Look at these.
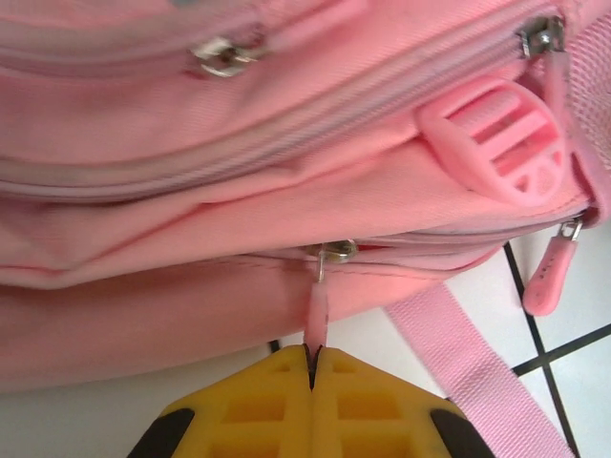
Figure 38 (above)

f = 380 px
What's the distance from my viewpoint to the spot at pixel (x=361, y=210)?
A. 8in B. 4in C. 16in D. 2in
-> B
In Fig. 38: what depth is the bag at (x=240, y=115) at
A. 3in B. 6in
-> A
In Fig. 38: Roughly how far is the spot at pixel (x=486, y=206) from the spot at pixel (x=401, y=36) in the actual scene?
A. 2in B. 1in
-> A
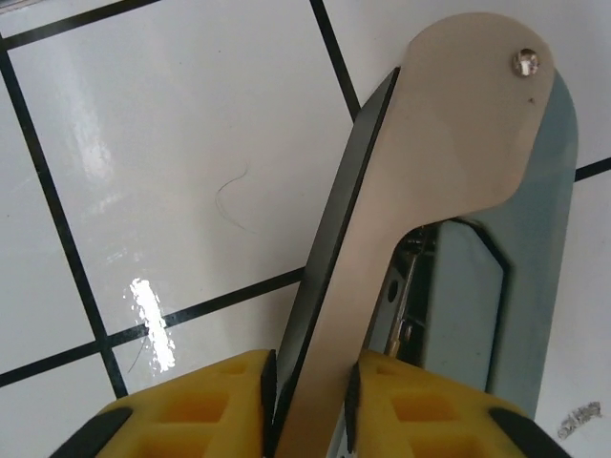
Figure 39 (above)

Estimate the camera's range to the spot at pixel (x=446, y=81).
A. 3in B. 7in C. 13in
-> A
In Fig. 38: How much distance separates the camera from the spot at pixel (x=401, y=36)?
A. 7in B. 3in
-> B
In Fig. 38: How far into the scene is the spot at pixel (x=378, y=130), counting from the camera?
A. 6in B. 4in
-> B
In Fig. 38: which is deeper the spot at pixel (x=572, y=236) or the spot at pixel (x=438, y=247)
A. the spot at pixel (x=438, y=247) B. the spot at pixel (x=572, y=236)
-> B
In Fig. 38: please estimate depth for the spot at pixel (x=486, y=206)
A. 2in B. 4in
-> B
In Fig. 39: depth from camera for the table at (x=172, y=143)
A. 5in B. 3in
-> A
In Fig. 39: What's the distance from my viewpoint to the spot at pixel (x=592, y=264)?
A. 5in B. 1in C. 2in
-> A
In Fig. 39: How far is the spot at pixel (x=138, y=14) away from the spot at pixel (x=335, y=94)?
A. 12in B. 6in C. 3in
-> C
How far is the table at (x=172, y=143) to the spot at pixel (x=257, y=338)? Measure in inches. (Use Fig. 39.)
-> 3in
